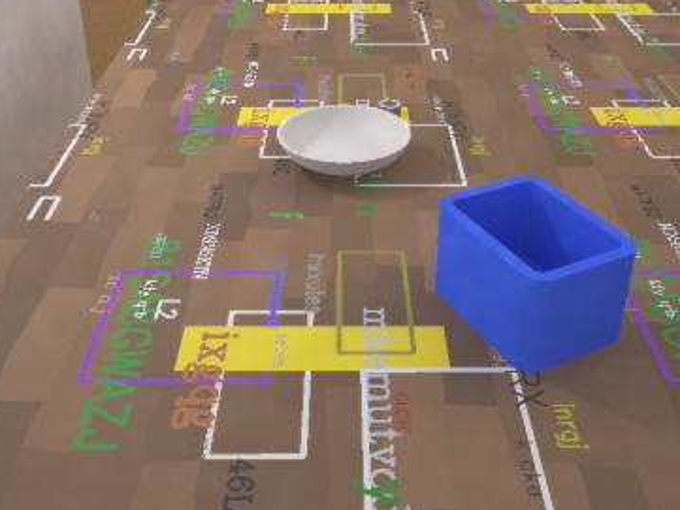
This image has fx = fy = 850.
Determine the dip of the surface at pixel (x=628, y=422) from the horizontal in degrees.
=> 0 degrees
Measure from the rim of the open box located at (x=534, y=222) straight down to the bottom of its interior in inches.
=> 2.1 in
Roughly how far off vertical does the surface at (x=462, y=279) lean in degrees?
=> 0 degrees
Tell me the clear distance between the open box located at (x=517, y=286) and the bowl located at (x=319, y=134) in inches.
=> 4.8 in
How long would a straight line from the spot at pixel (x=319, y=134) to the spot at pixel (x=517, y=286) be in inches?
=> 12.0 in
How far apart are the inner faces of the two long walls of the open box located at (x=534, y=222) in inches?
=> 2.4 in
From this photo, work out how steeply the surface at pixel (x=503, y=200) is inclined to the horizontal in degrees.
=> 90 degrees
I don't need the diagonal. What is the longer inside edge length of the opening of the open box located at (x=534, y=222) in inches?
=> 3.4 in
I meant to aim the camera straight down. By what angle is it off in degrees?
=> 56 degrees
